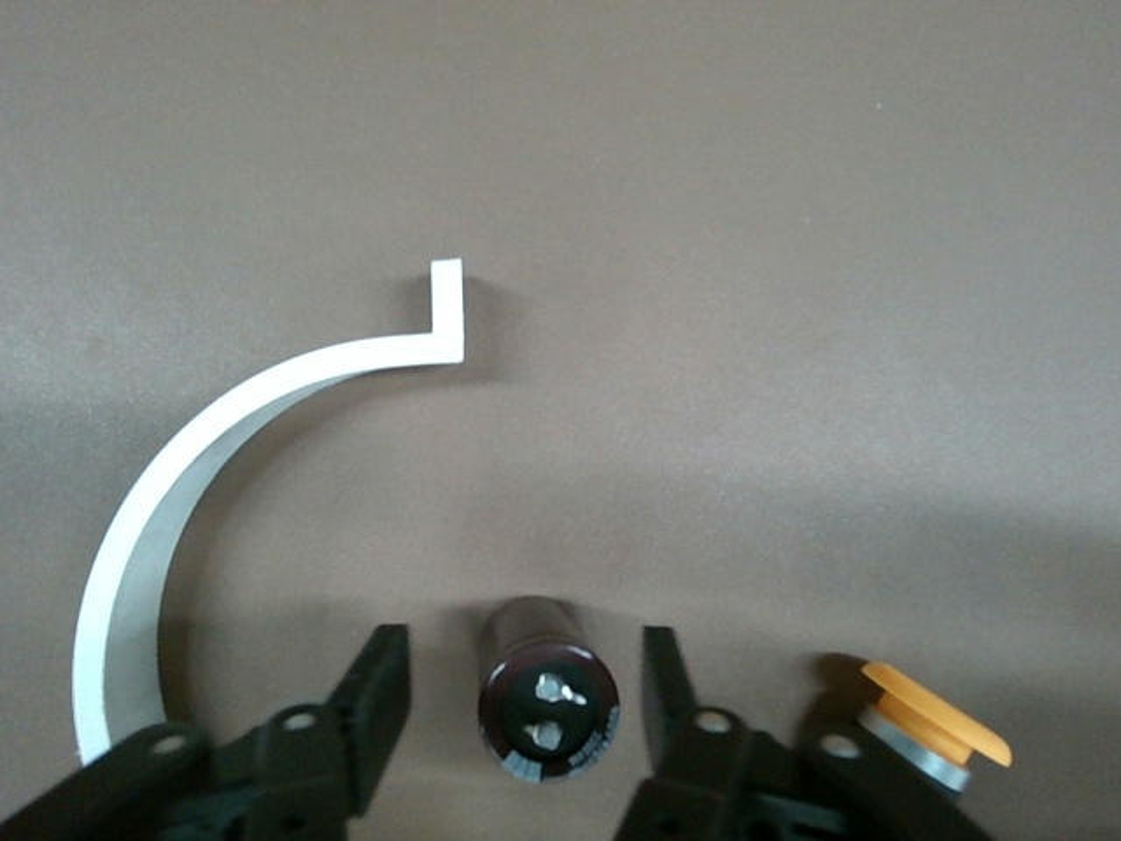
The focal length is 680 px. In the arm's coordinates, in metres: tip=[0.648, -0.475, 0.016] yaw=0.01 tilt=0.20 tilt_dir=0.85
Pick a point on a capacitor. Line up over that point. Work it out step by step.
Capacitor: pixel (549, 706)
Going straight down, the gripper lands at: (523, 684)
Gap right in the image ≈ 0.003 m
Gap up in the image ≈ 0.005 m, ignoring height (the point only appears below the landing spot because of the viewpoint)
Image right, in the arm's axes = (cos(yaw), sin(yaw)) = (cos(0.01), sin(0.01)) = (1.000, 0.010)
Image up, in the arm's axes = (-sin(yaw), cos(yaw)) = (-0.010, 1.000)
Move = gap right × image right + gap up × image up = 0.003 × (1.000, 0.010) + 0.005 × (-0.010, 1.000) = (0.003, 0.005) m
Target = tip + move = (0.648, -0.475) + (0.003, 0.005) = (0.651, -0.470) m
Length of the move = √(0.003² + 0.005²) = 0.006 m
Already lined up (within 0.02 m)? 0.006 < 0.02, so yes
